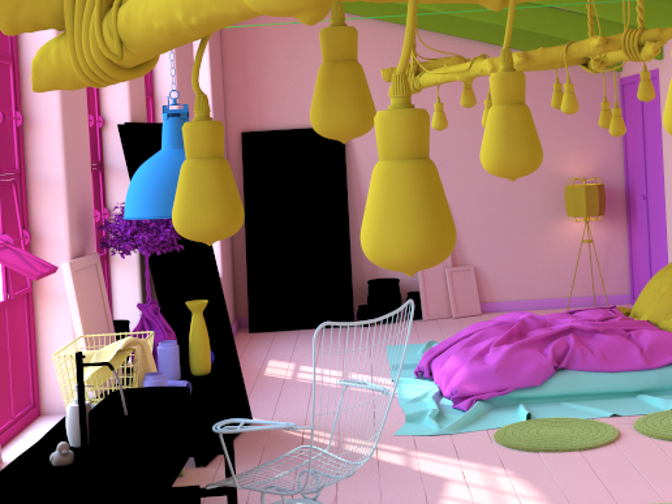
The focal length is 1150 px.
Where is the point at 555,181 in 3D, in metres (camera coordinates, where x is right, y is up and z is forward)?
(2.49, 0.80, 12.97)

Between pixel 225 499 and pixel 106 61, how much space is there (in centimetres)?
531

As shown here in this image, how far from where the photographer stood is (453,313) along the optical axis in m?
12.8

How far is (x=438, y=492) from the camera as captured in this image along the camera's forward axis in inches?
259

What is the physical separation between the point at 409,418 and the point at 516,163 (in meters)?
6.56

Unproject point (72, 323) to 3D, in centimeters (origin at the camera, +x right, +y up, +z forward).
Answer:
(-131, -35, 592)

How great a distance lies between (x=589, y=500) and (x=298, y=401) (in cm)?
337

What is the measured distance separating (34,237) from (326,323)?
1.79 metres

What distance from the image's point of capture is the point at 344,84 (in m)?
1.71

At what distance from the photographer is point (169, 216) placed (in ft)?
16.9

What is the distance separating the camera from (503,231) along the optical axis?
13.0m

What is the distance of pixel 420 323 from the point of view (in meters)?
12.6

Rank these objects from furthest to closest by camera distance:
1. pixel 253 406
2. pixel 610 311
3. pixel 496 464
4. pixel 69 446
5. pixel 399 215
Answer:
pixel 610 311 > pixel 253 406 > pixel 496 464 > pixel 69 446 > pixel 399 215

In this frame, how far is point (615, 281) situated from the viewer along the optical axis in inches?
514

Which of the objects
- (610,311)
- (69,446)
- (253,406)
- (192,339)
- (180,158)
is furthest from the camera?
(610,311)

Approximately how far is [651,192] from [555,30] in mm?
2116

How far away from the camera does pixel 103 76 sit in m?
1.75

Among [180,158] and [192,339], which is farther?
[192,339]

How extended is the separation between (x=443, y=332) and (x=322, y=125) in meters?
10.3

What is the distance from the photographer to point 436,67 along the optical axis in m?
7.20

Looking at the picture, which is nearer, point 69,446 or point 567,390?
point 69,446

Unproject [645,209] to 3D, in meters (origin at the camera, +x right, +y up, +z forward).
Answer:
(3.29, 0.45, 12.10)

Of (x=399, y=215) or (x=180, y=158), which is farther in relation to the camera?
(x=180, y=158)
